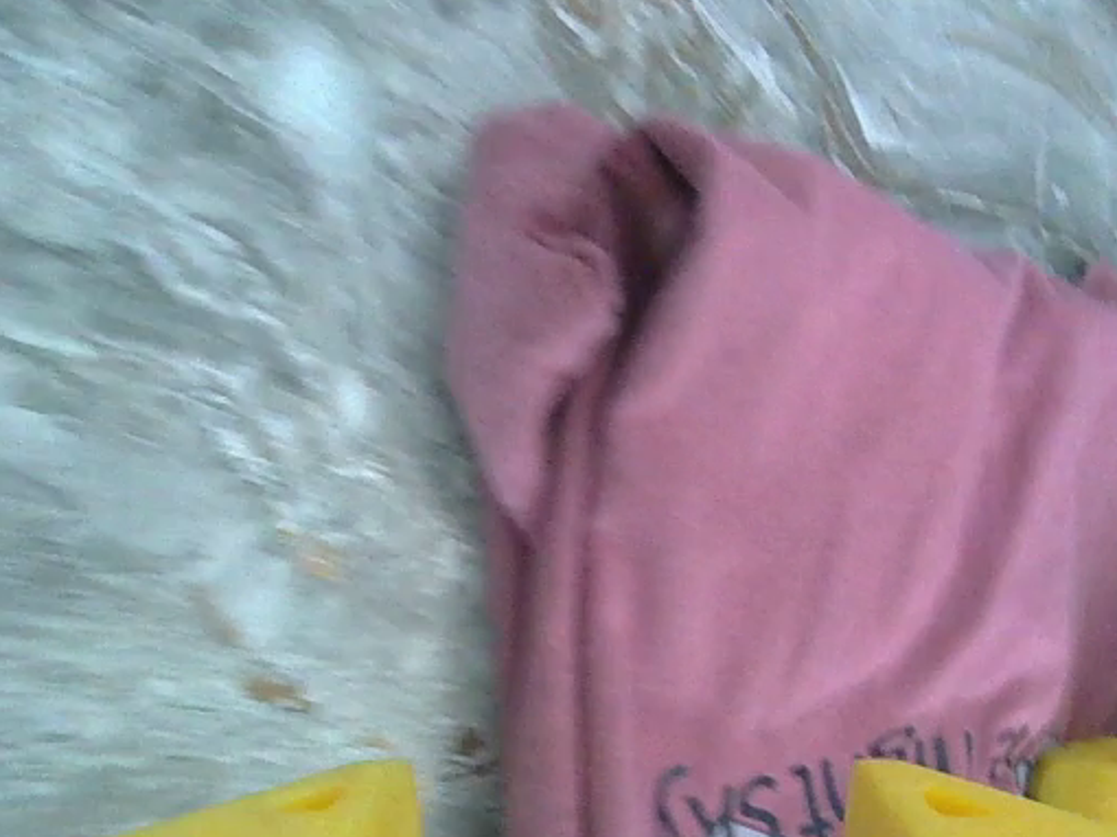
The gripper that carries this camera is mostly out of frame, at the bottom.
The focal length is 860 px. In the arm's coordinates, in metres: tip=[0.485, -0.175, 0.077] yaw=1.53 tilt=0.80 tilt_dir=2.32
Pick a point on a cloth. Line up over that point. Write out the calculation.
Cloth: pixel (850, 485)
Going straight down, the gripper lands at: (424, 726)
Error right in the image ≈ 0.075 m
Error up in the image ≈ 0.041 m
Image right, in the arm's axes = (cos(yaw), sin(yaw)) = (cos(1.53), sin(1.53)) = (0.041, 0.999)
Image up, in the arm's axes = (-sin(yaw), cos(yaw)) = (-0.999, 0.041)
Move = error right × image right + error up × image up = 0.075 × (0.041, 0.999) + 0.041 × (-0.999, 0.041) = (-0.038, 0.077) m
Target = tip + move = (0.485, -0.175) + (-0.038, 0.077) = (0.447, -0.098) m
Distance to move = √((-0.038)² + 0.077²) = 0.086 m
Lined up before the move (within 0.02 m)? 0.086 ≥ 0.02, so no
